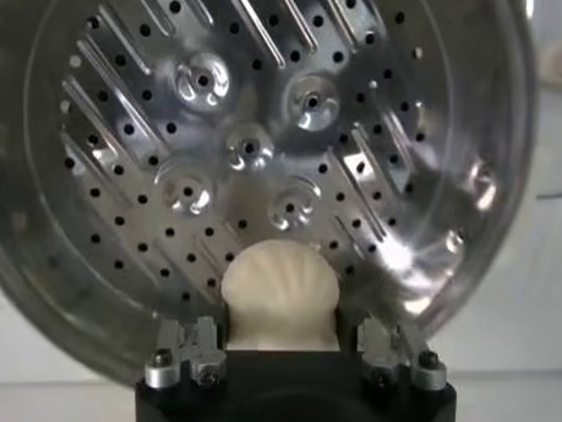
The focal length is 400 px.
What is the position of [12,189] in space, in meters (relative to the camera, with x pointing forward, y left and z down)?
(0.229, 0.159, -0.013)

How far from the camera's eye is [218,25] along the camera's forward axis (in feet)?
0.805

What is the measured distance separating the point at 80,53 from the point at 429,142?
23.7 cm

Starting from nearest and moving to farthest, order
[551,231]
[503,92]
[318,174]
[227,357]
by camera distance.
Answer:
[227,357]
[503,92]
[318,174]
[551,231]

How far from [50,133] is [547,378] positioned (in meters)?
0.665

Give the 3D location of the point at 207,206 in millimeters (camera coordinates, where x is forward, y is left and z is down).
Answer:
(280, 52, -3)

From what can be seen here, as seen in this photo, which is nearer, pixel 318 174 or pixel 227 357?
pixel 227 357

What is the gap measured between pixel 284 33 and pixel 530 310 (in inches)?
19.69

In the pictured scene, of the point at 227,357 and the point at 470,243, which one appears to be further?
the point at 470,243

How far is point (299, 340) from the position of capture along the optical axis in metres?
0.219

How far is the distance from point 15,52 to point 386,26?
221 millimetres

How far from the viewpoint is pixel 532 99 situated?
0.218 meters

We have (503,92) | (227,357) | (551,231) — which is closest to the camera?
(227,357)

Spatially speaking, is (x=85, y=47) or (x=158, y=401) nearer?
(x=158, y=401)

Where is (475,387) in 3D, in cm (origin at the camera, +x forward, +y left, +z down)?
(53.3, -25.6, 23.1)

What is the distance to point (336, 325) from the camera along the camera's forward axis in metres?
0.227

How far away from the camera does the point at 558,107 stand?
45.0 cm

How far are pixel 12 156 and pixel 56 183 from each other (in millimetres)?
33

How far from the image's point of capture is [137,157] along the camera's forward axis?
0.868ft

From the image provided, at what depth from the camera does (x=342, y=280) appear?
31.0cm

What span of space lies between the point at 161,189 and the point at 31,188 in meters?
0.080

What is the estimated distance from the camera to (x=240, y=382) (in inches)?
5.71

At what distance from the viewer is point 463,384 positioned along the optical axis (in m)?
0.535
